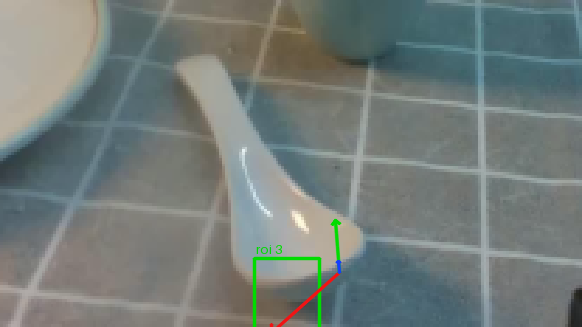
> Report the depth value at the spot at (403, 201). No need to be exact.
Approximately 30 centimetres
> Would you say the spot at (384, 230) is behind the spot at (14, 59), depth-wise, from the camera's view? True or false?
False
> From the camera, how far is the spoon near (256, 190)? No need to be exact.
Approximately 29 centimetres
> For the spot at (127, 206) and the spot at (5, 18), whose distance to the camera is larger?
The spot at (5, 18)
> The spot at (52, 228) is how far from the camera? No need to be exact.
Approximately 29 centimetres
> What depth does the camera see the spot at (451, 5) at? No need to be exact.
Approximately 38 centimetres
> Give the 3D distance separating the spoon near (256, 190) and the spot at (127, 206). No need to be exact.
Approximately 4 centimetres
